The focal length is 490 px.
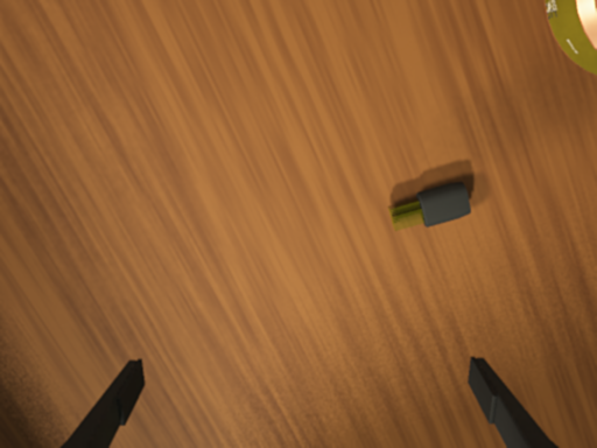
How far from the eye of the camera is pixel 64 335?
277mm

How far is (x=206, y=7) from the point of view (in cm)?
22.4

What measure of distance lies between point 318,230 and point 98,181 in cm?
11.6

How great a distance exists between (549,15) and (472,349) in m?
0.17

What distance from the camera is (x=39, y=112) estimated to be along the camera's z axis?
241mm

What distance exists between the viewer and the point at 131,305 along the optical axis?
10.63 inches

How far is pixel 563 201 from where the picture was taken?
244 millimetres

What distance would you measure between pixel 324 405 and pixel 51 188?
192mm

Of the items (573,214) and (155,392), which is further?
(155,392)

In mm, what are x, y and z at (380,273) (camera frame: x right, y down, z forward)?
(44, 26, 259)

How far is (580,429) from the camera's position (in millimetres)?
283

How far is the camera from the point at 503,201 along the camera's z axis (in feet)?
0.81

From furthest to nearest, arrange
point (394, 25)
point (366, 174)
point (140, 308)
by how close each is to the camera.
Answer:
1. point (140, 308)
2. point (366, 174)
3. point (394, 25)

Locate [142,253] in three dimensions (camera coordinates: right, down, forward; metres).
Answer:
(-0.083, 0.016, 0.261)

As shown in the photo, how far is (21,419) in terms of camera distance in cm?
29.5

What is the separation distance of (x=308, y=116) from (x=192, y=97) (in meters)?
0.06

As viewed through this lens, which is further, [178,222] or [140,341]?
[140,341]
